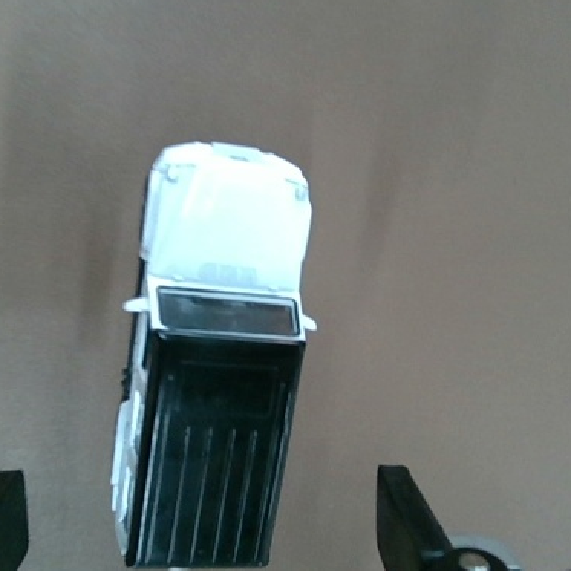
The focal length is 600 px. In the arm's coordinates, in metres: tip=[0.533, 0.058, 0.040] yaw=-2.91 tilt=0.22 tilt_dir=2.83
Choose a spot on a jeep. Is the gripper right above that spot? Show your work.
Jeep: pixel (213, 395)
Where the gripper would land: (204, 480)
Gap right in the picture ≈ 0.003 m
Gap up in the picture ≈ 0.025 m
Picture right, in the arm's axes = (cos(yaw), sin(yaw)) = (cos(-2.91), sin(-2.91)) = (-0.973, -0.230)
Picture up, in the arm's axes = (-sin(yaw), cos(yaw)) = (0.230, -0.973)
Move = gap right × picture right + gap up × picture up = 0.003 × (-0.973, -0.230) + 0.025 × (0.230, -0.973) = (0.003, -0.025) m
New position = tip + move = (0.533, 0.058) + (0.003, -0.025) = (0.536, 0.033) m
Length of the move = √(0.003² + (-0.025)²) = 0.025 m
Lined up (within 0.02 m)? 0.025 ≥ 0.02, so no
